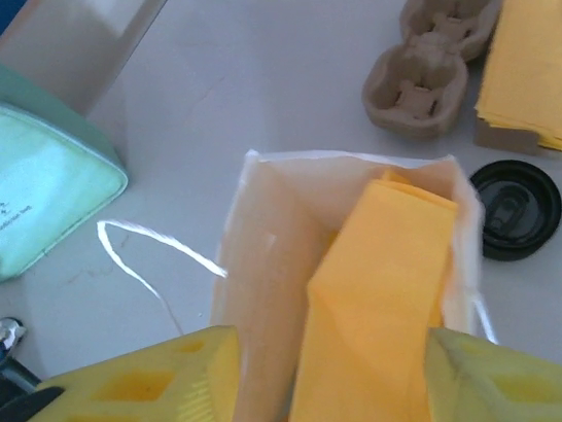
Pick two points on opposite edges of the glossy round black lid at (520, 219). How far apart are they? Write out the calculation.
Actual span ≈ 9.2 cm
Endpoints: (511, 160), (527, 257)
Apparent span = √((527 − 511)² + (257 − 160)²) = 98 px
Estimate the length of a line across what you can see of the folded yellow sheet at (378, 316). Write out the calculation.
Actual span ≈ 7.6 cm
Endpoints: (307, 310), (441, 322)
Apparent span = √((441 − 307)² + (322 − 310)²) = 135 px
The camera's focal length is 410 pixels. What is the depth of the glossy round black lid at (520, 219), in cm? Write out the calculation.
Distance from the camera = focal length × actual span ÷ apparent span = 410 × 9.2 ÷ 98 = 38.5 cm
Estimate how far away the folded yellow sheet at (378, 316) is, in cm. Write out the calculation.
Distance from the camera = focal length × actual span ÷ apparent span = 410 × 7.6 ÷ 135 = 23.1 cm
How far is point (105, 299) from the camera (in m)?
0.531
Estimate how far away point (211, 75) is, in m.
0.625
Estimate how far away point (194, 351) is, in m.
0.078
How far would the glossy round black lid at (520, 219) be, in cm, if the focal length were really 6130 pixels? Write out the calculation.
Distance from the camera = focal length × actual span ÷ apparent span = 6130 × 9.2 ÷ 98 = 575.5 cm
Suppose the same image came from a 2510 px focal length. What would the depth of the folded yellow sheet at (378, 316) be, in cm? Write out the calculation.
Distance from the camera = focal length × actual span ÷ apparent span = 2510 × 7.6 ÷ 135 = 141.3 cm
